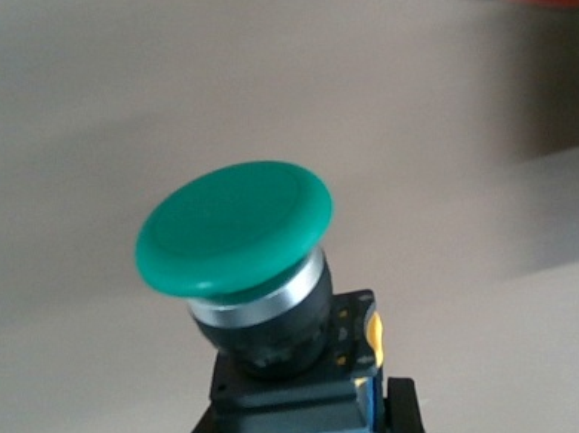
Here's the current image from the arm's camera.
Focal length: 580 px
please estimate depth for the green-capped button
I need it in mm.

Somewhere near 114 millimetres.

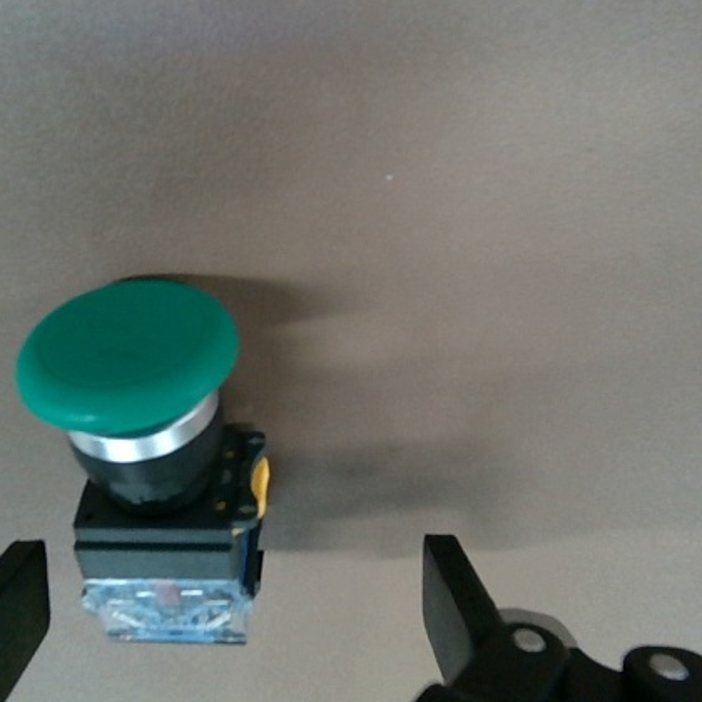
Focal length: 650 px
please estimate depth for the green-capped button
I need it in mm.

Somewhere near 114 millimetres.

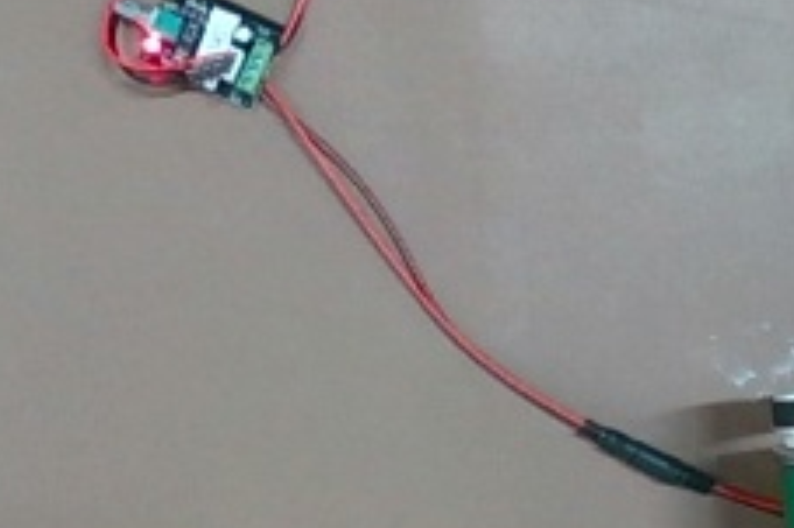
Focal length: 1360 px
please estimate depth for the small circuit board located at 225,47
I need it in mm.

Somewhere near 530 millimetres.

